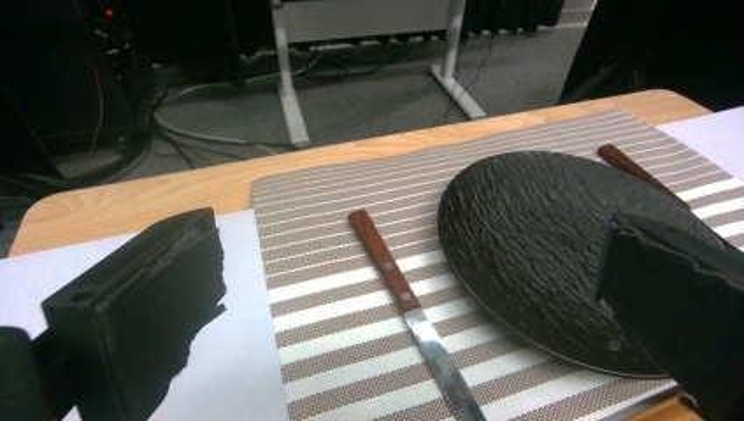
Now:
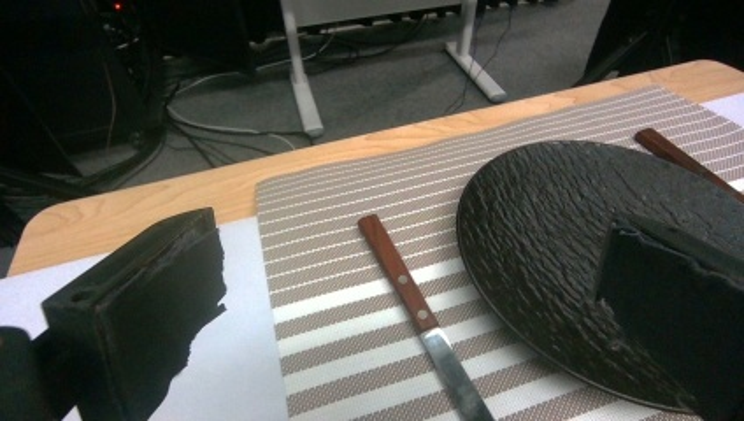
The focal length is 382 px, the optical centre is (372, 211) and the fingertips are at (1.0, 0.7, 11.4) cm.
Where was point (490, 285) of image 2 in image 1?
[467, 271]
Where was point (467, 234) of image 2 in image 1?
[447, 228]
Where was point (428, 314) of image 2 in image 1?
[411, 297]
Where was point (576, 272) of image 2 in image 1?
[542, 264]
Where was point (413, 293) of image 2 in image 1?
[398, 278]
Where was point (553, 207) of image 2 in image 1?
[524, 209]
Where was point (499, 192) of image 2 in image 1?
[476, 193]
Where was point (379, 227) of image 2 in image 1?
[368, 221]
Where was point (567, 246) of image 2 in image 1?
[535, 242]
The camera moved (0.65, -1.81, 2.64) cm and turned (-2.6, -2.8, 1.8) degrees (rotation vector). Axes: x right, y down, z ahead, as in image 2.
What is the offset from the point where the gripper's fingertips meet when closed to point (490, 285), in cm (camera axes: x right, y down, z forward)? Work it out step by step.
Same point in image 1: (467, 271)
Lens distortion: small
Corrected for the turn = (467, 271) rotated by (2.6, 2.8, -1.8) degrees = (488, 251)
Shift in y = 251 - 285 = -34 px
Pixels from centre = 251 - 211 = 40 px
Depth = (focal length · move down - pixels from centre · move ahead) / shift = (382 · (-1.81) - 40 · 2.64) / (-34) = (-691.42 - 105.6) / (-34) = -797.02 / (-34) = 23.4 cm
Right of the camera = (x - centre x) · depth / focal length = (490 - 372) · 23.4 / 382 = 7.2 cm
Down from the camera = (y - centre y) · depth / focal length = (285 - 211) · 23.4 / 382 = 4.5 cm
Offset = (right, down, depth) - fingertips = (7.2, 4.5, 23.4) - (1.0, 0.7, 11.4) = (6.2, 3.8, 12.0) cm
Would the fingertips close on that exact spot? no
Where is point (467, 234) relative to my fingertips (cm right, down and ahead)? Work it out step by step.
Same point in image 1: (447, 228)
Lens distortion: small
Corrected for the turn = (447, 228) rotated by (2.6, 2.8, -1.8) degrees = (467, 208)
Shift in y = 208 - 234 = -26 px
Pixels from centre = 208 - 211 = -3 px
Depth = (focal length · move down - pixels from centre · move ahead) / shift = (382 · (-1.81) - (-3) · 2.64) / (-26) = (-691.42 - (-7.92)) / (-26) = -683.5 / (-26) = 26.3 cm
Right of the camera = (x - centre x) · depth / focal length = (467 - 372) · 26.3 / 382 = 6.5 cm
Down from the camera = (y - centre y) · depth / focal length = (234 - 211) · 26.3 / 382 = 1.6 cm
Offset = (right, down, depth) - fingertips = (6.5, 1.6, 26.3) - (1.0, 0.7, 11.4) = (5.5, 0.9, 14.9) cm
Would the fingertips close on that exact spot? no
